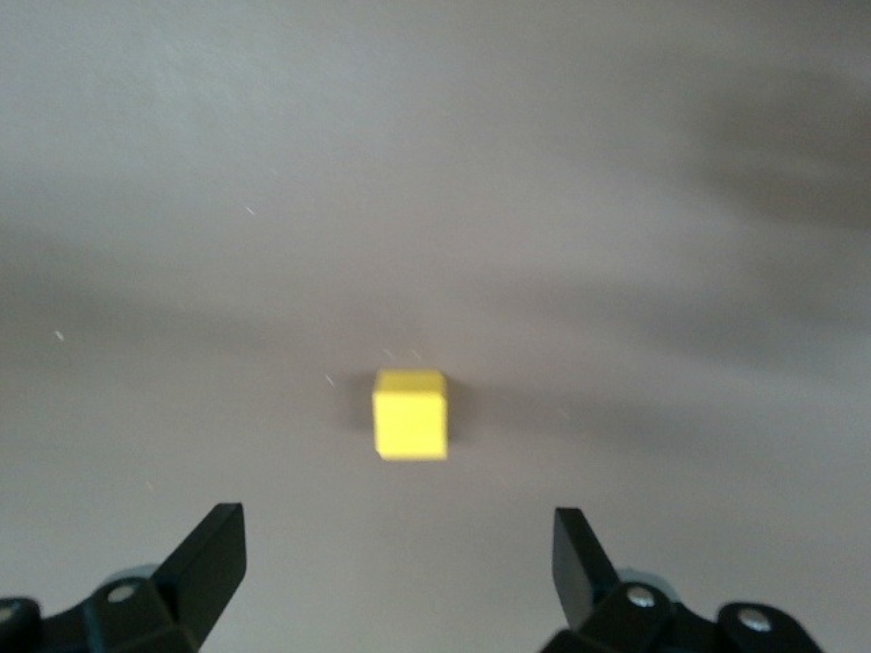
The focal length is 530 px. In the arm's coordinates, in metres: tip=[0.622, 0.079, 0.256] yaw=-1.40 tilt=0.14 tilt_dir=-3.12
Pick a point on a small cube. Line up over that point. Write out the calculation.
Small cube: at (410, 415)
Where the gripper would land: (428, 322)
Gap right in the image: about -0.012 m
Gap up in the image: about -0.057 m
Image right, in the arm's axes = (cos(yaw), sin(yaw)) = (cos(-1.40), sin(-1.40)) = (0.170, -0.985)
Image up, in the arm's axes = (-sin(yaw), cos(yaw)) = (0.985, 0.170)
Move = gap right * image right + gap up * image up = -0.012 * (0.170, -0.985) + (-0.057) * (0.985, 0.170) = (-0.058, 0.002) m
Target = tip + move = (0.622, 0.079) + (-0.058, 0.002) = (0.564, 0.081) m
Length of the move = sqrt((-0.058)^2 + 0.002^2) = 0.058 m
Lined up before the move (within 0.02 m)? 0.058 >= 0.02, so no
